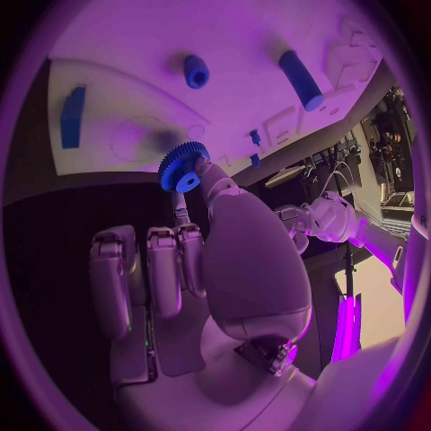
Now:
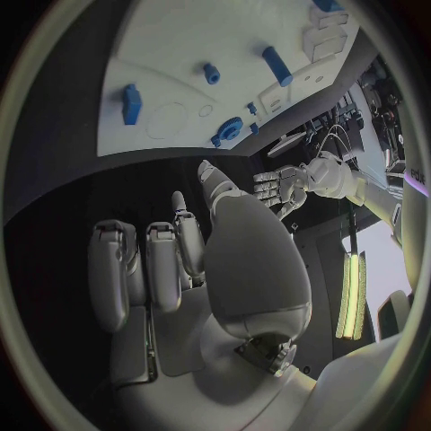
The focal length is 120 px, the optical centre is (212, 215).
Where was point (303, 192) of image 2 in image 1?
[305, 237]
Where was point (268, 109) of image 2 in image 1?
[274, 140]
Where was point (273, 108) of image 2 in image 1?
[279, 139]
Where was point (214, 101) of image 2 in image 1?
[205, 120]
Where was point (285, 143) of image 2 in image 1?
[284, 175]
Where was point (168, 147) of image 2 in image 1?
[147, 171]
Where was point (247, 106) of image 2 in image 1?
[249, 134]
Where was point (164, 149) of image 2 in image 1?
[143, 173]
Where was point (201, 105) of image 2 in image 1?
[187, 124]
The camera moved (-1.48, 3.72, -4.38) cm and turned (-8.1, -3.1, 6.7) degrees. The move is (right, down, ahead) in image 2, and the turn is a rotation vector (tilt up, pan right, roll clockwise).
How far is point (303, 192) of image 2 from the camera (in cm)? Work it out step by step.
Match in image 1: (305, 237)
Lens distortion: too large to triangulate
Depth ≈ 27.7 cm
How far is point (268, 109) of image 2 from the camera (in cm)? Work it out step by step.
Match in image 1: (274, 140)
Lens distortion: too large to triangulate
Depth ≈ 21.8 cm
